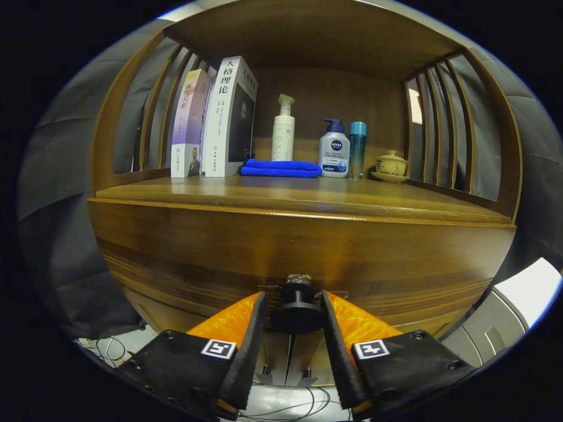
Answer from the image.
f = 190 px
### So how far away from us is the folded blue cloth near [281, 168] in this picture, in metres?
Roughly 0.317 metres.

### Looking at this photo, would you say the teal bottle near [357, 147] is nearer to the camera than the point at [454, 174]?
No.

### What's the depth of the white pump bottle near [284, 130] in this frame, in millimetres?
Roughly 348 millimetres.

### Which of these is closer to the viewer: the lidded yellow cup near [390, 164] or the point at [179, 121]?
The point at [179, 121].

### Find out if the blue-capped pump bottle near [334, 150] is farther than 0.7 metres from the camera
No.

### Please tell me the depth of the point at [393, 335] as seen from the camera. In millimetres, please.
Roughly 64 millimetres.

